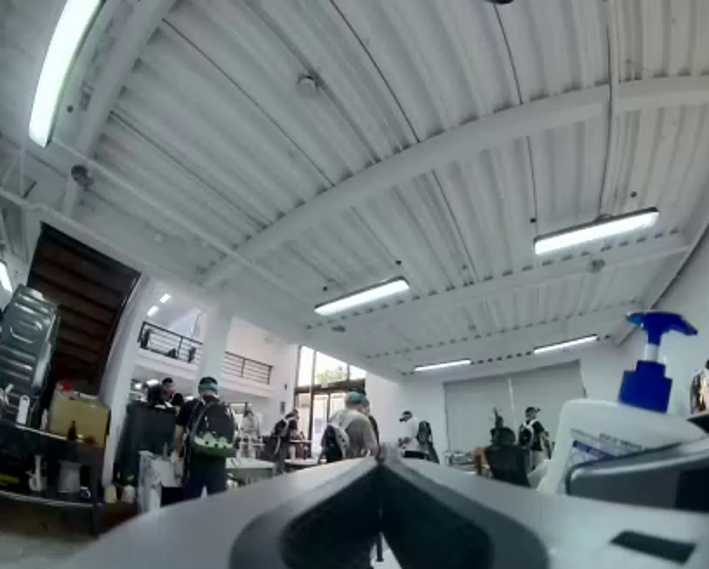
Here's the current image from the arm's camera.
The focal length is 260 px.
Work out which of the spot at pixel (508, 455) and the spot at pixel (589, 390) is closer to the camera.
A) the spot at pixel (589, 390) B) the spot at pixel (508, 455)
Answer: B
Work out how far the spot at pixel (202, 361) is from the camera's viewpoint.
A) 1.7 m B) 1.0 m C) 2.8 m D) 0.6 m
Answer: C
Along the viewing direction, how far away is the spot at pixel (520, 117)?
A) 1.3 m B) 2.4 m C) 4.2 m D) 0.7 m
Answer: A
